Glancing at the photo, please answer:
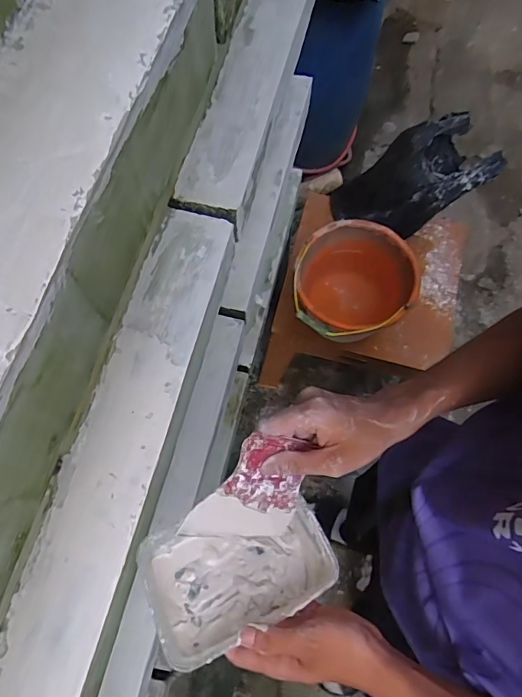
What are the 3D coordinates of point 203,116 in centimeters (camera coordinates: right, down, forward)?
(-7.6, -31.1, 61.6)

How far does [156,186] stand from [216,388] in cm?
49.4

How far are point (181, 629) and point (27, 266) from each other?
1.187 feet

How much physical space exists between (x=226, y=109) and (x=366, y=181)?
0.63 meters

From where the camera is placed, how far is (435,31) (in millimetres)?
2203

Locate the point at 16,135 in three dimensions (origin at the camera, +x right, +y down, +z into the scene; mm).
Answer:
(-124, -108, 234)

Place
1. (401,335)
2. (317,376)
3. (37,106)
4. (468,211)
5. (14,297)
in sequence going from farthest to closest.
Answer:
(468,211), (317,376), (401,335), (37,106), (14,297)

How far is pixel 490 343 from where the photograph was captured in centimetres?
43.9

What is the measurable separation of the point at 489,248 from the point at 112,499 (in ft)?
5.75

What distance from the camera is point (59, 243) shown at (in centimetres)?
21.0

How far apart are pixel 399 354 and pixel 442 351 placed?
0.348ft

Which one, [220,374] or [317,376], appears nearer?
[220,374]

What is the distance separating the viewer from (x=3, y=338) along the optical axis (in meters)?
0.19

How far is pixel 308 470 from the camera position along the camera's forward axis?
0.39m

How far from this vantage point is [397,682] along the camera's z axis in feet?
1.23

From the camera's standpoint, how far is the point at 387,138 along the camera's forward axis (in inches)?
77.79

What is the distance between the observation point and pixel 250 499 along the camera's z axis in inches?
15.80

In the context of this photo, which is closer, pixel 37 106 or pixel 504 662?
pixel 37 106

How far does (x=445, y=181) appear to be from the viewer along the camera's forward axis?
1.08m

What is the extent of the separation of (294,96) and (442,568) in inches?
39.04

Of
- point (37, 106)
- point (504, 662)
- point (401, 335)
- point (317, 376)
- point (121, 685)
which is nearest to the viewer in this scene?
point (37, 106)

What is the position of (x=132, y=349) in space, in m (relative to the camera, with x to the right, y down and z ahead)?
(-0.139, 0.001, 0.496)

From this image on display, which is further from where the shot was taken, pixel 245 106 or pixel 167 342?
pixel 245 106
